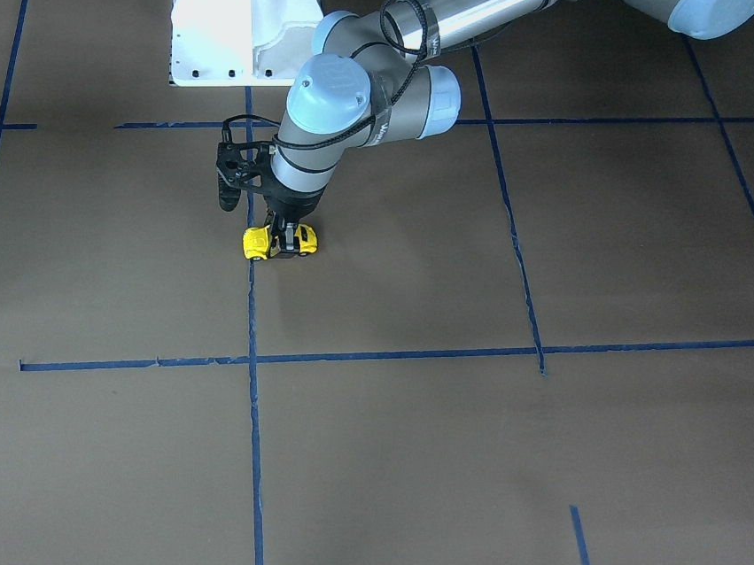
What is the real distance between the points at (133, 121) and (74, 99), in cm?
11.1
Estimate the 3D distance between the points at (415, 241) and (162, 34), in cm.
57.4
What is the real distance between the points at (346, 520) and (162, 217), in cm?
49.9
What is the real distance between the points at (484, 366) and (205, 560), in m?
0.442
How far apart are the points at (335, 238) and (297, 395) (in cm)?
24.7
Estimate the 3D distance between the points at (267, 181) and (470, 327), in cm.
36.7
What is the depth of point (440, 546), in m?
0.748
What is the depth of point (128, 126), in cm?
97.9
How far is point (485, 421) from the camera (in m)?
0.812
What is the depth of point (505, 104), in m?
1.033
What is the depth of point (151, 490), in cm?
76.0
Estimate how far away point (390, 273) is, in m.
0.894
